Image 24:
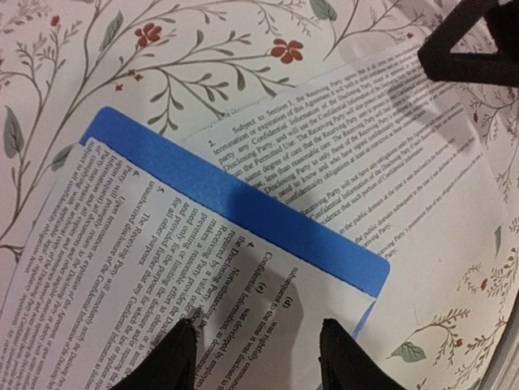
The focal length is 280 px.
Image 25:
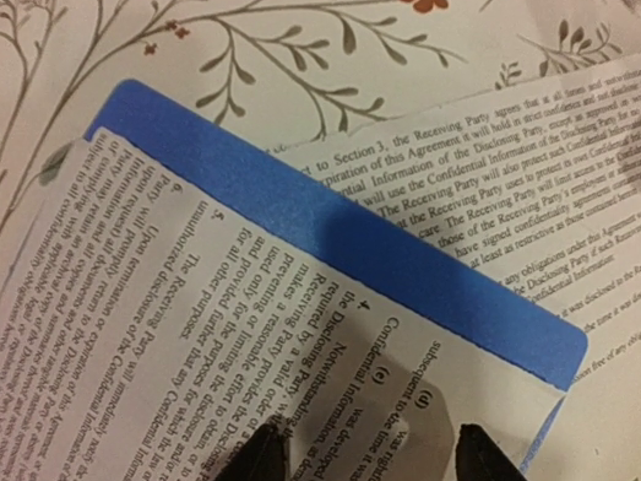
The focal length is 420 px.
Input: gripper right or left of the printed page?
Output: left
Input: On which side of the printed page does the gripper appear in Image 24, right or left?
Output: left
